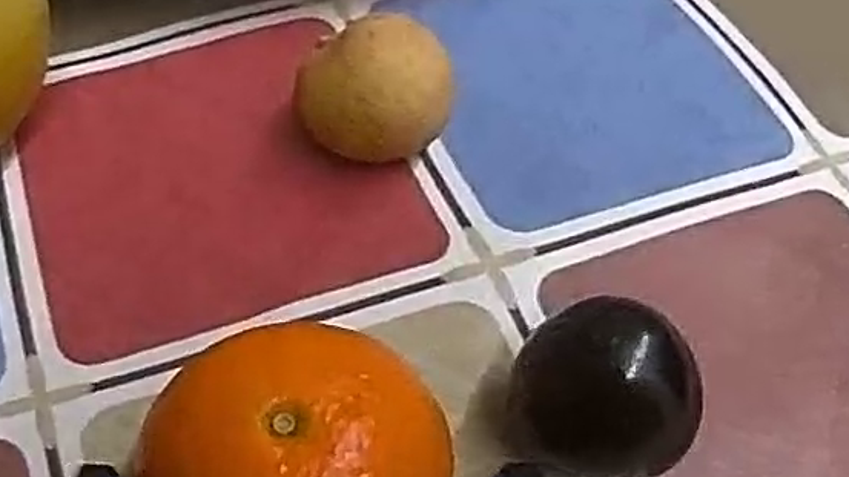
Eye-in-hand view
Operator: To move the large orange located at (295, 462) off the picture by the shortest route, should it be slid left or right?
Robot: Left
Operator: In a coordinate system for this image where y increases upward, would the small brown fruit located at (372, 95) get a lower y value than the large orange located at (295, 462)?
Robot: No
Operator: Moving sideways at a steady speed, the large orange located at (295, 462) would exit the picture quickest by heading which way, left or right?
Robot: Left
